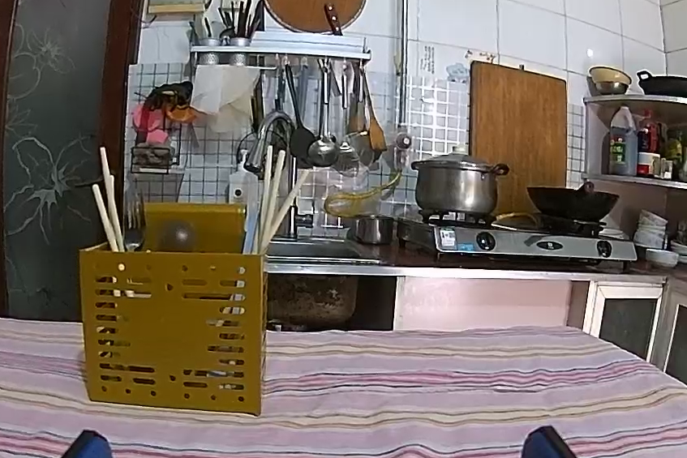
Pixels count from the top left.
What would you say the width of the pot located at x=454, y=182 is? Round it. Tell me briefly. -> From the image, the width of the pot located at x=454, y=182 is estimated at 0.2m.
